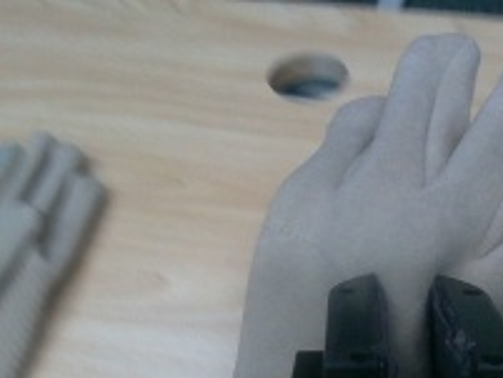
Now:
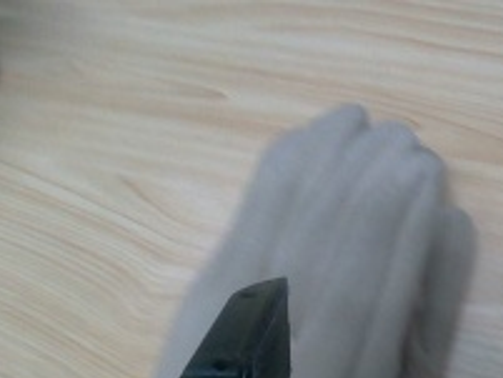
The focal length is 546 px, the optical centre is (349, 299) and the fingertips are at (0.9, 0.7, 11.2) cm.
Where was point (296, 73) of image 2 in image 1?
[85, 145]
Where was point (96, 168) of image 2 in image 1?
out of view
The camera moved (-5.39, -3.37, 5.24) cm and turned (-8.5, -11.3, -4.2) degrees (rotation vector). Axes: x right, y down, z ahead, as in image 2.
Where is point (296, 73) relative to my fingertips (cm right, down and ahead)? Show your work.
Same point in image 1: (85, 145)
Lens distortion: small
Corrected for the turn = (85, 145) rotated by (8.5, 11.3, 4.2) degrees = (212, 52)
Parallax in x = 212 - 296 = -84 px
Pixels from centre = 212 - 349 = -137 px
Depth = (focal length * move right - pixels from centre * move ahead) / parallax = (546 * (-5.39) - (-137) * 5.24) / (-84) = (-2942.94 - (-717.88)) / (-84) = -2225.06 / (-84) = 26.5 cm
Right of the camera = (x - centre x) * depth / focal length = (296 - 349) * 26.5 / 546 = -2.6 cm
Down from the camera = (y - centre y) * depth / focal length = (73 - 299) * 26.5 / 546 = -11.0 cm
Offset = (right, down, depth) - fingertips = (-2.6, -11.0, 26.5) - (0.9, 0.7, 11.2) = (-3.5, -11.7, 15.3) cm
Would the fingertips close on that exact spot? no
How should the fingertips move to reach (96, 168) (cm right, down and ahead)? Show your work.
Same point in image 1: out of view, so can't triangulate
Estimated depth ≈ 25.4 cm
Right of the camera = (x - centre x) * depth / focal length = (96 - 349) * 25.4 / 546 = -11.8 cm
Down from the camera = (y - centre y) * depth / focal length = (168 - 299) * 25.4 / 546 = -6.1 cm
Offset = (right, down, depth) - fingertips = (-11.8, -6.1, 25.4) - (0.9, 0.7, 11.2) = (-12.7, -6.8, 14.2) cm
Would the fingertips close on that exact spot? no
